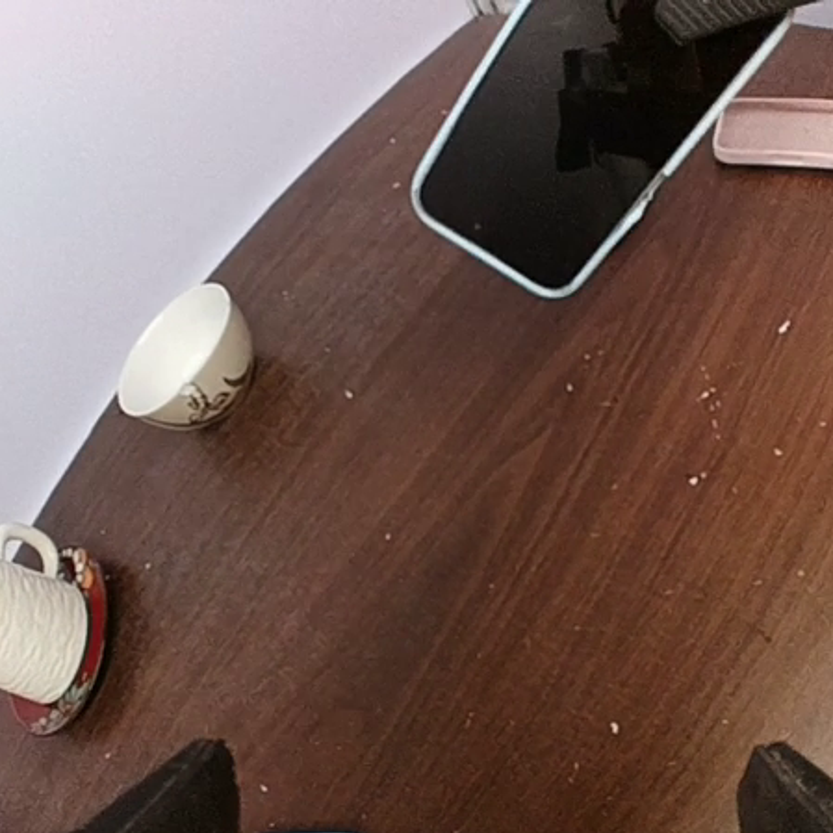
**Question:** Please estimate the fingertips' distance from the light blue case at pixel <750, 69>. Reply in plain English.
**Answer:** 20.6 cm, roughly.

